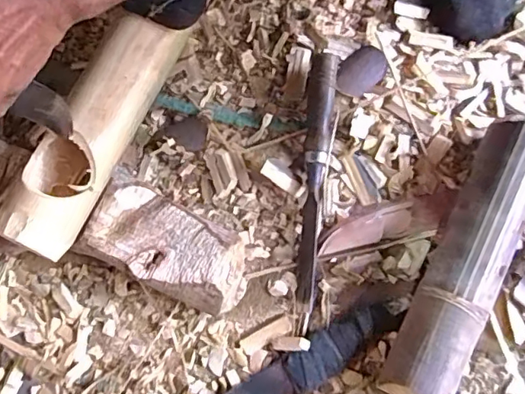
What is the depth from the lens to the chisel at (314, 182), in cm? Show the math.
Opposite edges: (324, 50), (308, 314)
True span across the line of sight ≈ 24.9 cm
Span in pixels = √((324 - 308)² + (314 - 50)²) = 264 px
Focal length ≈ 530 px
Depth = focal length · true span / span in pixels = 530 · 24.9 / 264 = 50.0 cm
